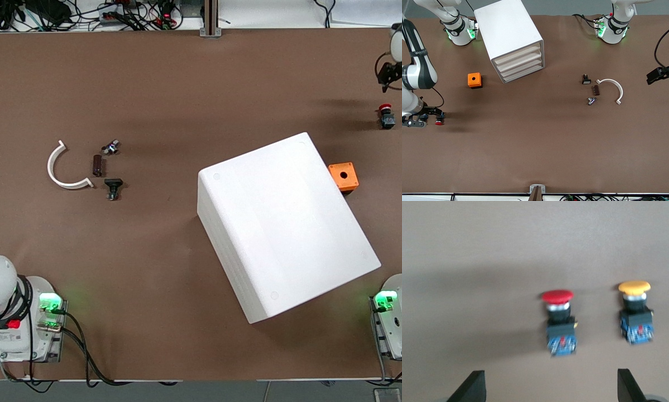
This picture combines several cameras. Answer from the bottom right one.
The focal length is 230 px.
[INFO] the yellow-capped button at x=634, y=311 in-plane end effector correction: Right by 0.098 metres; up by 0.021 metres.
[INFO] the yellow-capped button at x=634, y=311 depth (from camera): 0.280 metres.
